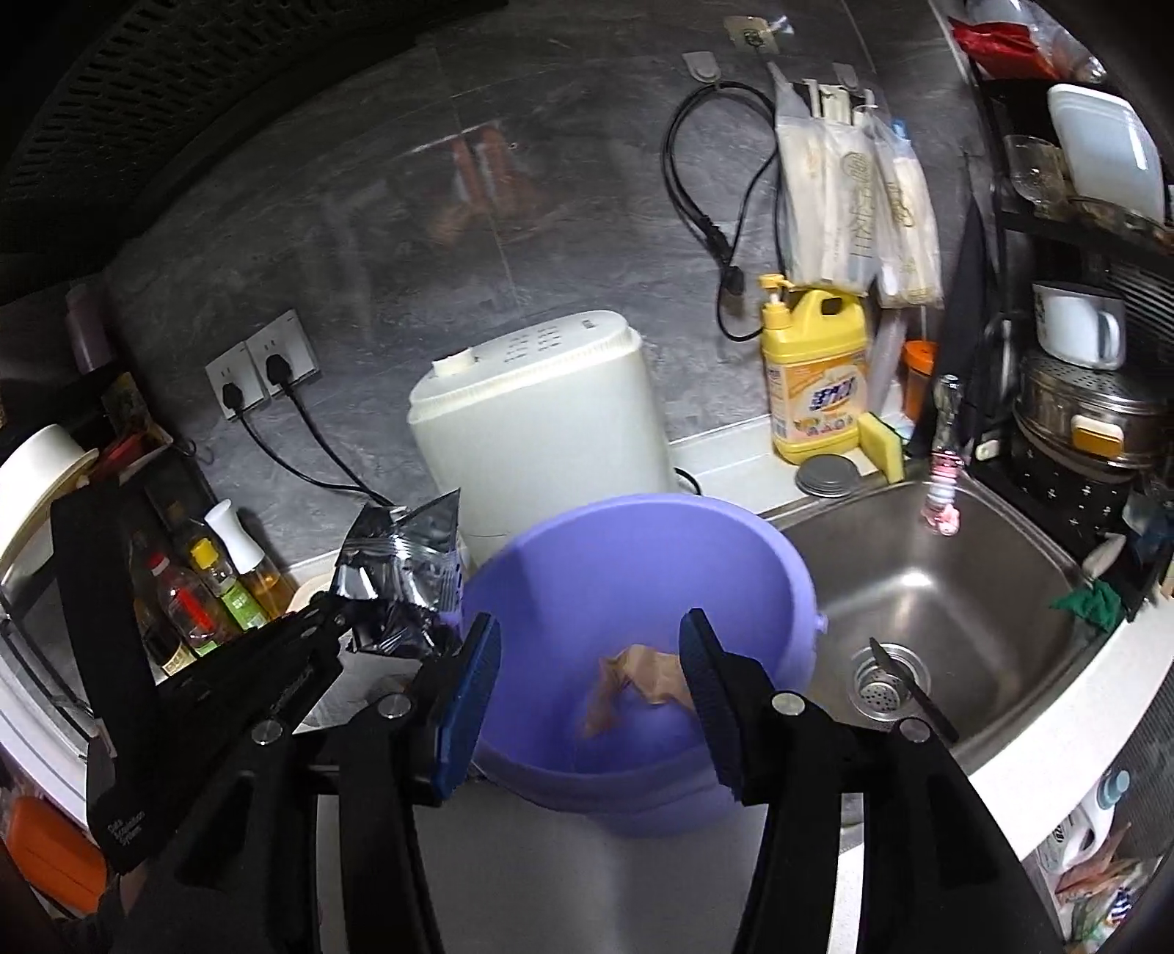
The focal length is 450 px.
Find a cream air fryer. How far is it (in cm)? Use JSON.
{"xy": [544, 422], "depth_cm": 31.0}
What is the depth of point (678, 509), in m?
0.28
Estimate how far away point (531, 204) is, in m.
0.42
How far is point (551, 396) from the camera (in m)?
0.30
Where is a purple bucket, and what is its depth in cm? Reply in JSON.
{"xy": [605, 577], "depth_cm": 30.9}
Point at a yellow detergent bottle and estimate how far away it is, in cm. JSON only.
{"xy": [813, 343], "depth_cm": 45.2}
